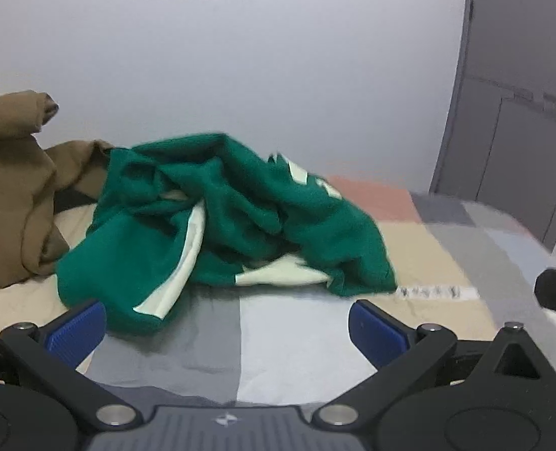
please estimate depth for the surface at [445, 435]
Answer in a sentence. In camera coordinates, the surface at [445, 435] has a depth of 57mm.
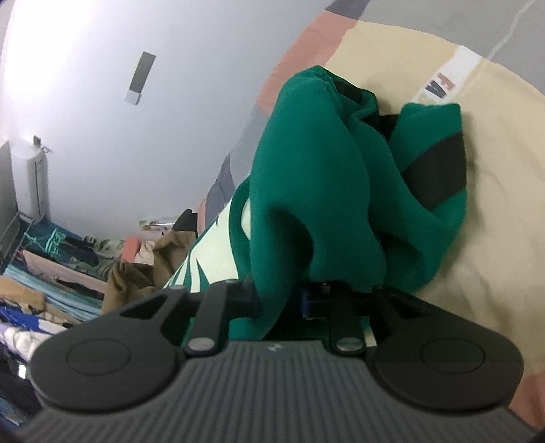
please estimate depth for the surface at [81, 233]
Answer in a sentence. In camera coordinates, the surface at [81, 233] has a depth of 1923mm.
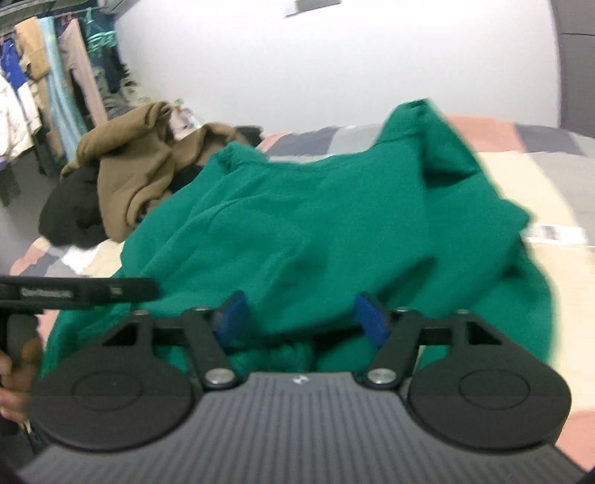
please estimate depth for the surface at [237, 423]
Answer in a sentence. In camera coordinates, the surface at [237, 423] has a depth of 43mm.
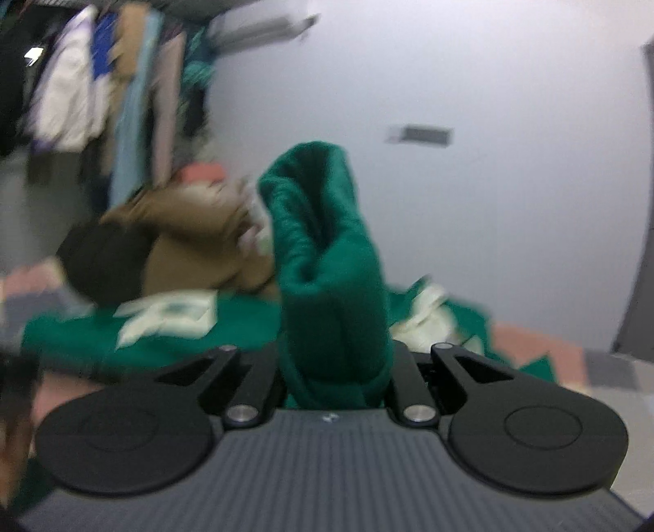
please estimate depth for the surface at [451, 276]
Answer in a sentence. In camera coordinates, the surface at [451, 276] has a depth of 1592mm.
